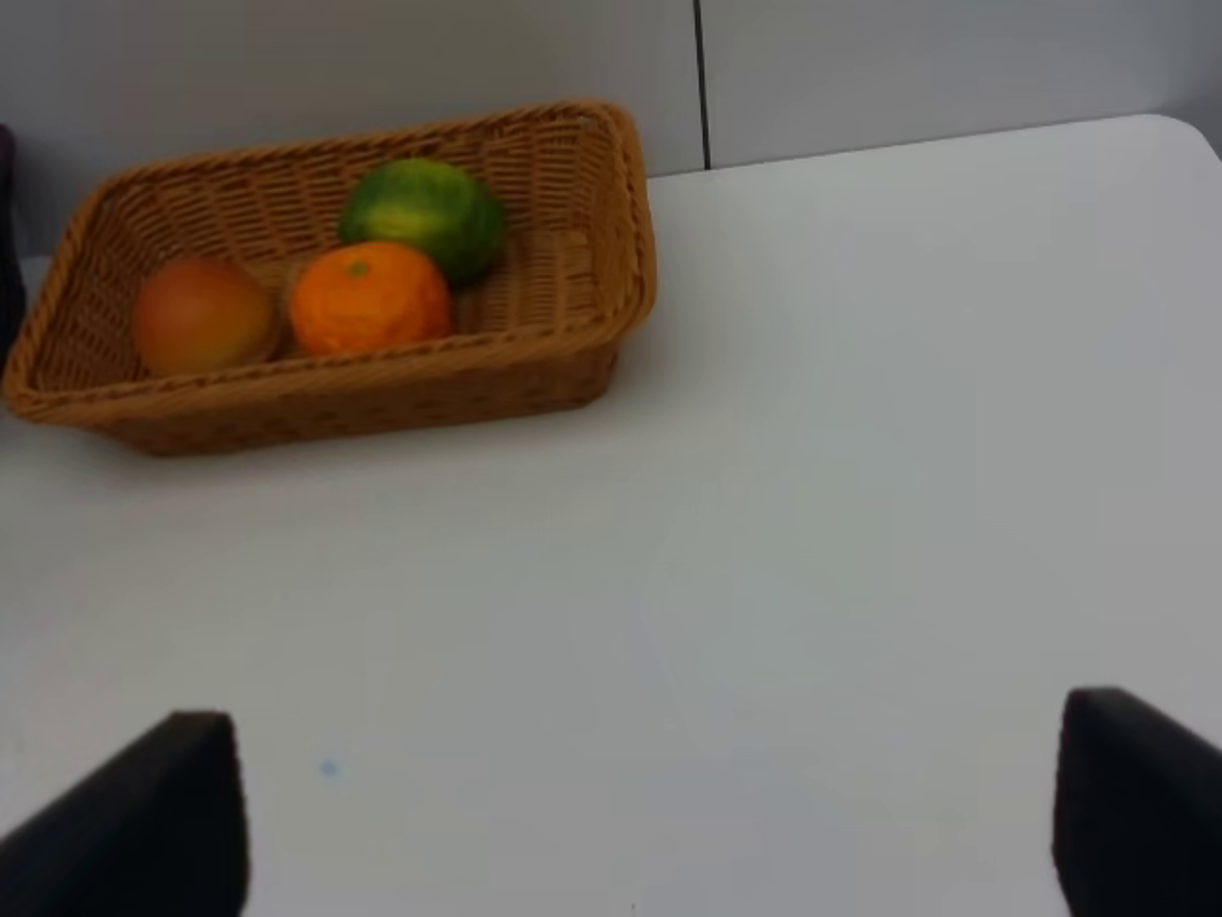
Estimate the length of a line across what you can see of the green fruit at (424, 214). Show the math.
True span ≈ 7.7 cm
Edges: (356, 188), (502, 244)
Apparent span = √((502 − 356)² + (244 − 188)²) = 156 px
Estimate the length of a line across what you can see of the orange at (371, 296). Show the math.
True span ≈ 7.2 cm
Edges: (291, 308), (446, 285)
Apparent span = √((446 − 291)² + (308 − 285)²) = 157 px
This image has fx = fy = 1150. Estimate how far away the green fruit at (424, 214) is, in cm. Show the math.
Depth = focal length × true span ÷ apparent span = 1150 × 7.7 ÷ 156 = 56.8 cm
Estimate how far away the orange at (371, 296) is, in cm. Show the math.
Depth = focal length × true span ÷ apparent span = 1150 × 7.2 ÷ 157 = 52.7 cm
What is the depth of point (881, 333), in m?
0.558
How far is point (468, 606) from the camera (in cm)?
47.9
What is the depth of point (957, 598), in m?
0.449
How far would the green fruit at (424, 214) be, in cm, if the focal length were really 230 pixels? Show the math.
Depth = focal length × true span ÷ apparent span = 230 × 7.7 ÷ 156 = 11.4 cm
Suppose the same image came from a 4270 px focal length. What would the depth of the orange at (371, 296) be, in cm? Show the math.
Depth = focal length × true span ÷ apparent span = 4270 × 7.2 ÷ 157 = 195.8 cm
